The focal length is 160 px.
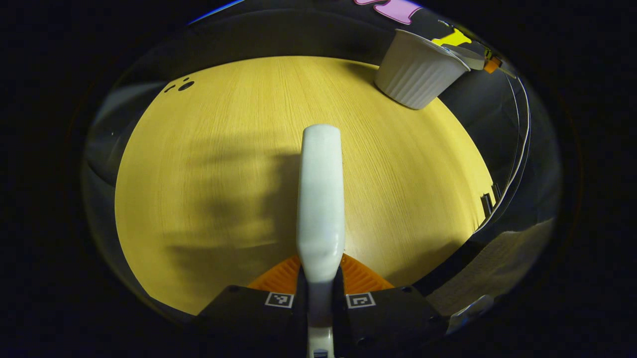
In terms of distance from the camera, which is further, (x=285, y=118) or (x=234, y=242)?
(x=285, y=118)

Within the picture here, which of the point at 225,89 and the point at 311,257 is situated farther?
the point at 225,89

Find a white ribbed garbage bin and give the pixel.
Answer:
[415, 74]

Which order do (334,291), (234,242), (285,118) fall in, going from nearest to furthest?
(334,291), (234,242), (285,118)

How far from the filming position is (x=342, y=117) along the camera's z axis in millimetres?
209

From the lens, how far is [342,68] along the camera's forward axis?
0.27 metres

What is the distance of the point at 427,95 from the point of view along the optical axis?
0.20 metres

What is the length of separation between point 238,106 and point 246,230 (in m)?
0.19

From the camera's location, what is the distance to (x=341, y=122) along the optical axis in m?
0.20

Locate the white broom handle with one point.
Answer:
(321, 199)

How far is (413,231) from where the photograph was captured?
6.72 inches

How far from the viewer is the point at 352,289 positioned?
0.08m

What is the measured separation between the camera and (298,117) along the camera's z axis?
0.636 feet

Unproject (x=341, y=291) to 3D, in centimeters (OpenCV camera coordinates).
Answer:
(1.5, 7.7, 7.6)

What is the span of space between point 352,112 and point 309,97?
0.229 feet

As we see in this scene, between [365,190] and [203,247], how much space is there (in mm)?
195

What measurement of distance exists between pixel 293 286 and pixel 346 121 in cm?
22.1

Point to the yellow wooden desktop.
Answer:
(209,164)

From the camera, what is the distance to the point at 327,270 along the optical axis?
8.9 centimetres

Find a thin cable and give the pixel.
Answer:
[523, 147]

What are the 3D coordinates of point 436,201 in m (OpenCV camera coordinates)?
(0.181, 0.035, 0.193)
